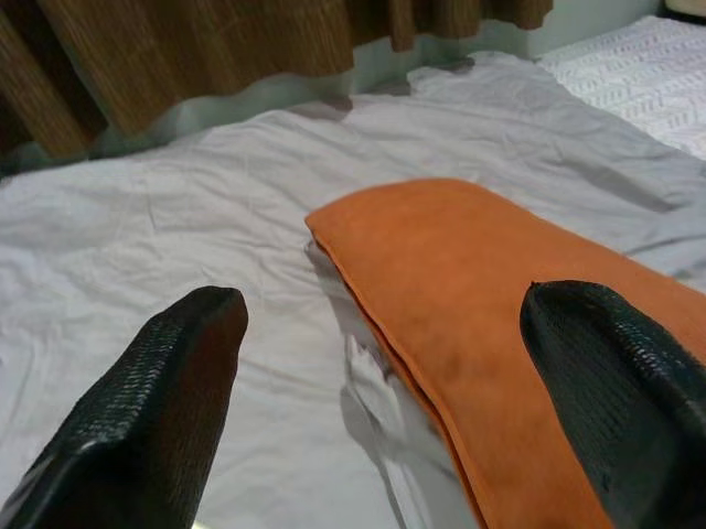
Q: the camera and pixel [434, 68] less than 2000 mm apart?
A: yes
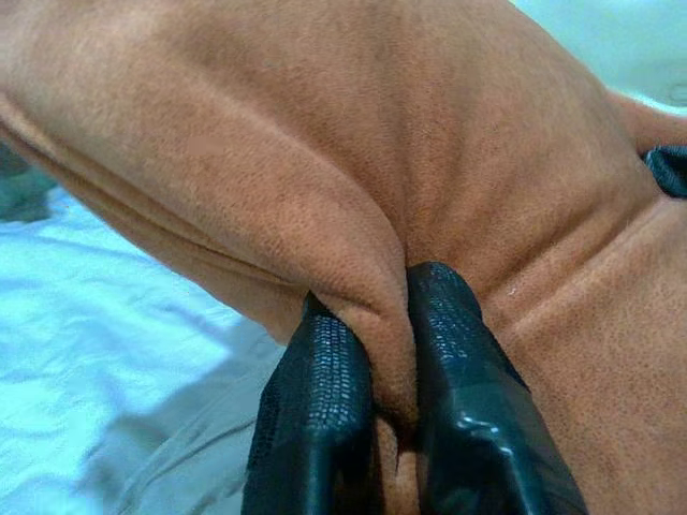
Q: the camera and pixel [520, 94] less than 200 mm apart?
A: yes
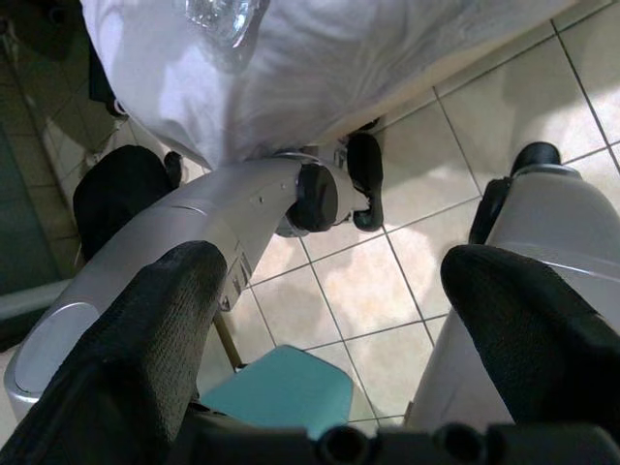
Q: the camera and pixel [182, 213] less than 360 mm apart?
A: yes
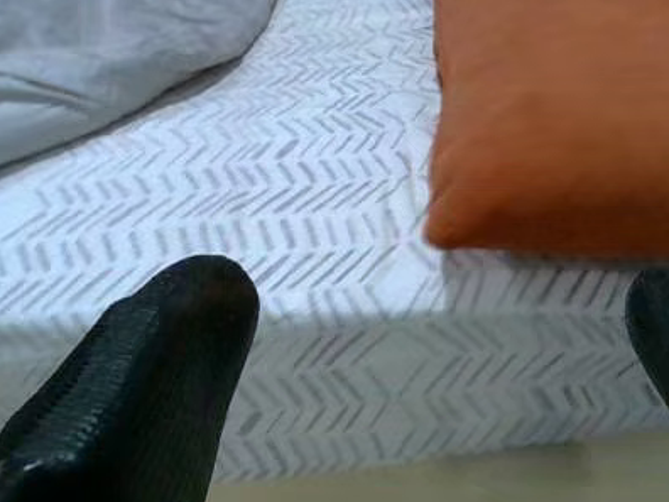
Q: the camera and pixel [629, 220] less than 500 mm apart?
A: yes
